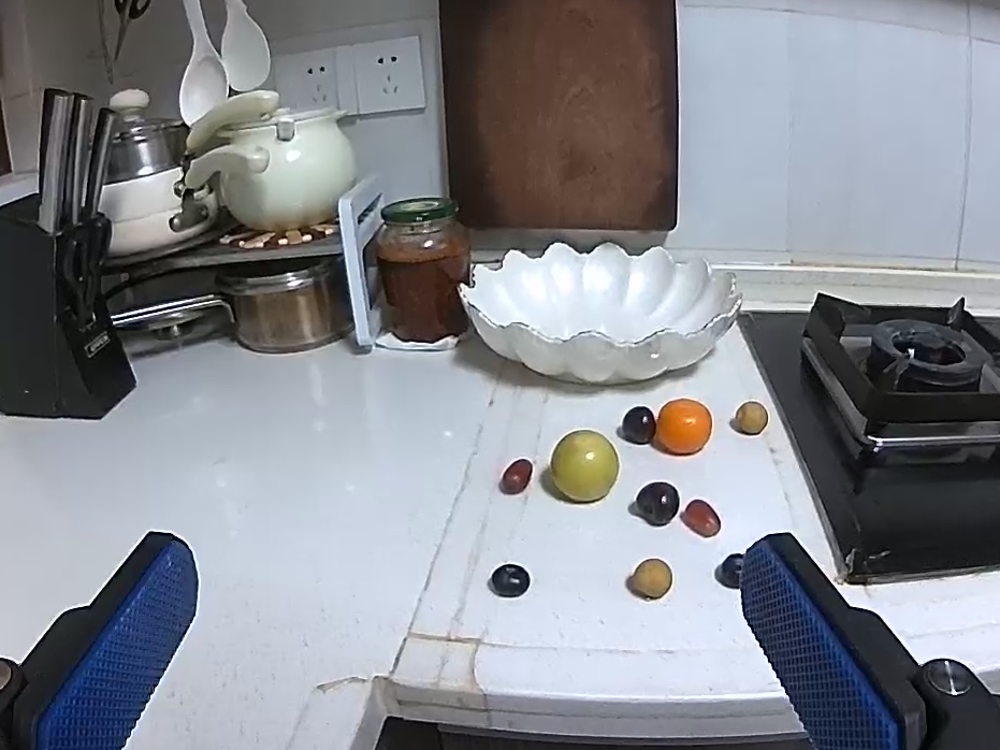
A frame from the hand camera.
Someone wants to drag the white scalloped bowl @ (646, 294) to the jar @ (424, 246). Do they drag it right or left in the picture?
1: right
2: left
2
Along the horizontal axis of the image, is the white scalloped bowl @ (646, 294) left or right of the knife block @ (55, 358)?
1: right
2: left
1
Identify the direction, left or right, in which the dark blueberry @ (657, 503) must move to be horizontally centred in the picture.
1: right
2: left
2
